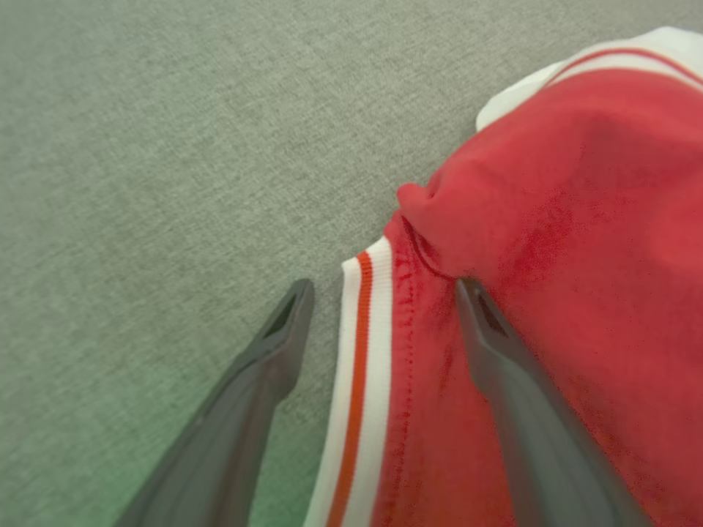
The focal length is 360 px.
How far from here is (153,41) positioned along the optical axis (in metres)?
0.134

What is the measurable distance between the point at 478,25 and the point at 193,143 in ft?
0.457

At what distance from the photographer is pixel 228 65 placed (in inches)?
5.25

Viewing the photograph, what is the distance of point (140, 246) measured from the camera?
0.338 feet

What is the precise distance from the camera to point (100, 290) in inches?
3.82

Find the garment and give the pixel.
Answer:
(644, 255)

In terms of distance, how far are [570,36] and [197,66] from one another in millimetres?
176

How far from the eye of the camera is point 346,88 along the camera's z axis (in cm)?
13.6

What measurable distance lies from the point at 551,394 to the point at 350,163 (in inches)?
3.64

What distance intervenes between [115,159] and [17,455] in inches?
3.23

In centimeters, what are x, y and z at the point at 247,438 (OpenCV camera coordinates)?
(-2.0, 3.3, 6.7)

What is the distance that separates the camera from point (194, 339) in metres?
0.096

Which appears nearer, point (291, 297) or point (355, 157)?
point (291, 297)

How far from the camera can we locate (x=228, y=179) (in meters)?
0.115

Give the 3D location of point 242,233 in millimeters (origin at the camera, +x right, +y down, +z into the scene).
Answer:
(-32, -9, 109)

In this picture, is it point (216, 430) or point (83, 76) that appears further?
point (83, 76)

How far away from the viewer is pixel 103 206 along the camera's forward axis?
0.106 metres

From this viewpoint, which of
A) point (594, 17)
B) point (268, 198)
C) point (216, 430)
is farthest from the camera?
point (594, 17)
